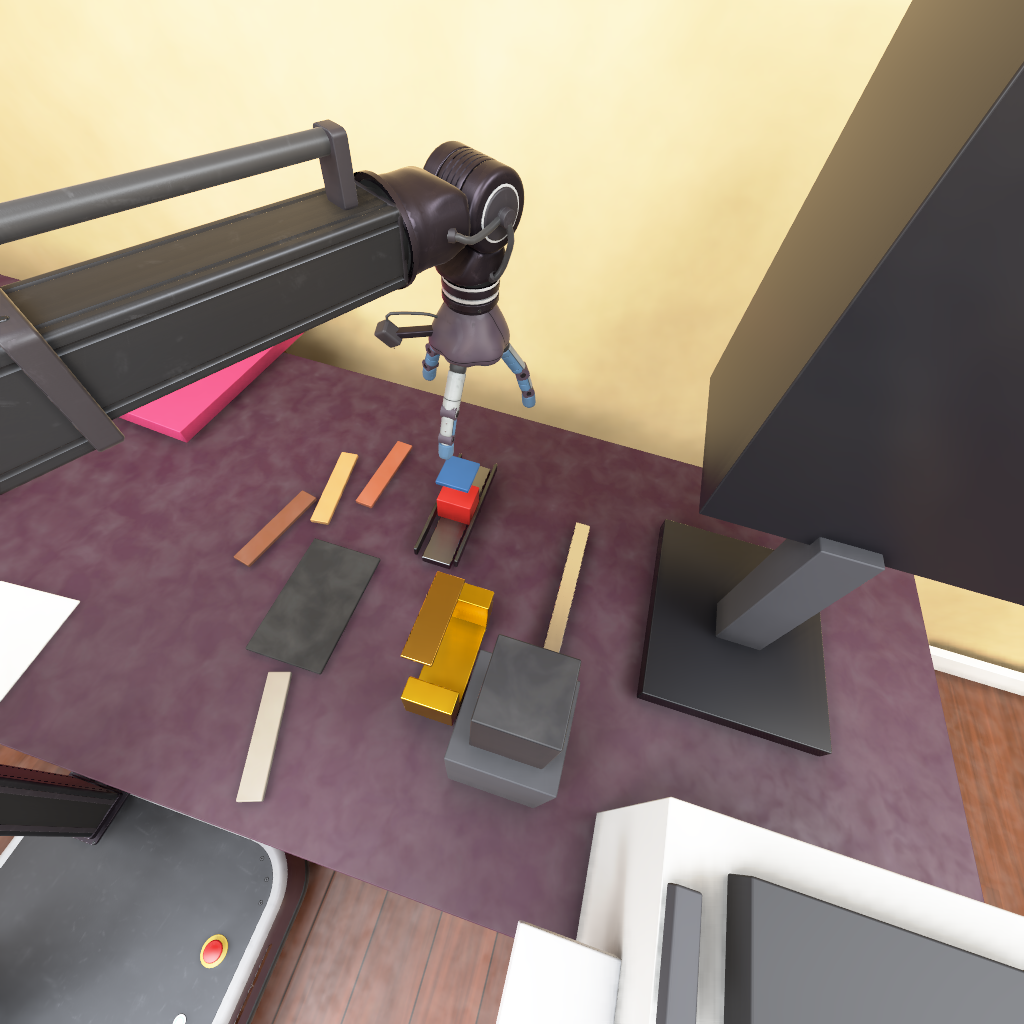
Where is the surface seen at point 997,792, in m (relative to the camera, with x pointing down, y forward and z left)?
(0.826, 1.426, -1.430)

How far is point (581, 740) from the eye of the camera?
68.2 cm

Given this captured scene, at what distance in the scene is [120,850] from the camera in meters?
0.982

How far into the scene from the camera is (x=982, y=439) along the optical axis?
40.0 centimetres

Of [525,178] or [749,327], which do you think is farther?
[525,178]

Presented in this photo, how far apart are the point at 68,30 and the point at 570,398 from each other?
118.8 cm

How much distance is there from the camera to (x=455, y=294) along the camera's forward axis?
18.81 inches

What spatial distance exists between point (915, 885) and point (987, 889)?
4.840 ft

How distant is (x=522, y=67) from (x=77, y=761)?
1.164 m

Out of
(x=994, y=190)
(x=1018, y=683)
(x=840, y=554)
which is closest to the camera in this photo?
(x=994, y=190)

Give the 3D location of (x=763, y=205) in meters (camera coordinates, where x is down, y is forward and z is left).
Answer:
(-0.507, 0.801, -0.416)

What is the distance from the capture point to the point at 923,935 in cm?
37.4

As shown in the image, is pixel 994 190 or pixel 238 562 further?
pixel 238 562

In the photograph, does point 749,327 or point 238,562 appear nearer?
point 749,327

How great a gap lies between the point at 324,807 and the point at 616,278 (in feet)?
3.321

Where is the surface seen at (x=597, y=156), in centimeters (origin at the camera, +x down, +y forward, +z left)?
(-59.7, 81.3, -14.4)

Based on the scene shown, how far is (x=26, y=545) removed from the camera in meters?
0.773

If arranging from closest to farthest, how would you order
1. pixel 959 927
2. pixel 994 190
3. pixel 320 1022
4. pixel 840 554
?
1. pixel 994 190
2. pixel 959 927
3. pixel 840 554
4. pixel 320 1022

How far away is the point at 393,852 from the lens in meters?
0.592

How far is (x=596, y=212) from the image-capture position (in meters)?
0.880

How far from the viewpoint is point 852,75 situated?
2.158 ft

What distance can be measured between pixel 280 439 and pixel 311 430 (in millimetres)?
59

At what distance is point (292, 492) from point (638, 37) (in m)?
0.880
